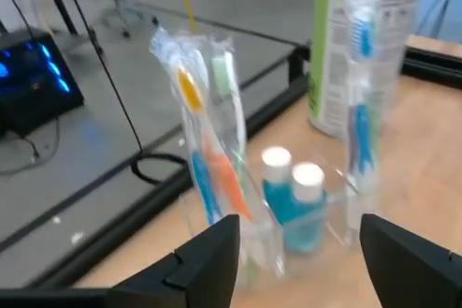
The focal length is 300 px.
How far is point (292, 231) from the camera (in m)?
0.23
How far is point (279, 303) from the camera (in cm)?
24.9
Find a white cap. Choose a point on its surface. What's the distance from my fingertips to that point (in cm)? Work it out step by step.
Where the fingertips would meet: pixel (299, 224), depth ≈ 11.0 cm
White cap: pixel (309, 174), depth ≈ 22.1 cm
Forward = object depth - fingertip depth = 22.1 - 11.0 = 11.1 cm
Right of the fingertips ≈ 1.8 cm
Down from the fingertips ≈ -1.7 cm
Total distance = √(forward² + right² + down²) = √(11.1² + 1.8² + (-1.7)²) = 11.4 cm
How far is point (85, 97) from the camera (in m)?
2.14
